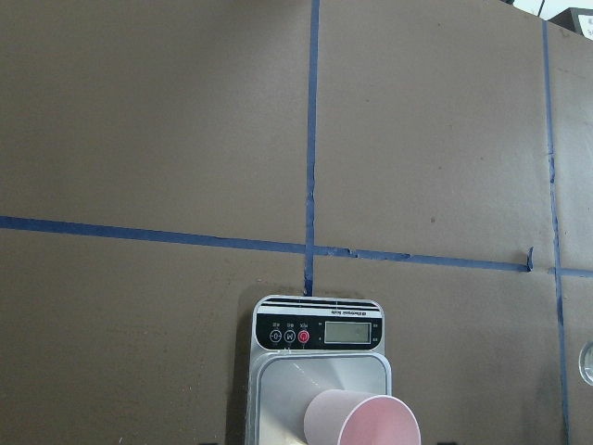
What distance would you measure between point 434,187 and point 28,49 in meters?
0.457

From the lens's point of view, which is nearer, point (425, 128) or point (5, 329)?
point (5, 329)

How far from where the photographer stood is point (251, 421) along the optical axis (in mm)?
388

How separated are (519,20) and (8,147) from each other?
704mm

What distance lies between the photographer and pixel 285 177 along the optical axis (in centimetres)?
46.4

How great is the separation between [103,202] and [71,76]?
11.9 cm

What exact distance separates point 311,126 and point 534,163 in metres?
0.359

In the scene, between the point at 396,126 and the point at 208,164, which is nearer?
the point at 208,164

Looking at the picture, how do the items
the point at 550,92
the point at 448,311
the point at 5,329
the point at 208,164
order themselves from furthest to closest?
1. the point at 550,92
2. the point at 448,311
3. the point at 208,164
4. the point at 5,329

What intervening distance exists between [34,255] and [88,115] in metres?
0.133

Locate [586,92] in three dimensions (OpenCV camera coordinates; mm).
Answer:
(475, -218, 705)

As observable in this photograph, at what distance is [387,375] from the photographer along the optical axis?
0.441 m

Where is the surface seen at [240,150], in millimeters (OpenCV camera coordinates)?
(-59, -77, 447)

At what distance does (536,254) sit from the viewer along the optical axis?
23.74 inches

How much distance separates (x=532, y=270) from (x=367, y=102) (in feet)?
1.075

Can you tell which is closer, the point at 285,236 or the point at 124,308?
the point at 124,308

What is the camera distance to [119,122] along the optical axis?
1.321ft

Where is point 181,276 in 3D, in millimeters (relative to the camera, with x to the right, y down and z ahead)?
(-109, 49, 406)

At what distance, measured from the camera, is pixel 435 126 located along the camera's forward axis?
56.1cm

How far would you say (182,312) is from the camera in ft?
1.315

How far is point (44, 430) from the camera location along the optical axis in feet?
1.132

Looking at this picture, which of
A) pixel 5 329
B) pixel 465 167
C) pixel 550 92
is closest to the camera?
pixel 5 329

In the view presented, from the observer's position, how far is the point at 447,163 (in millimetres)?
560
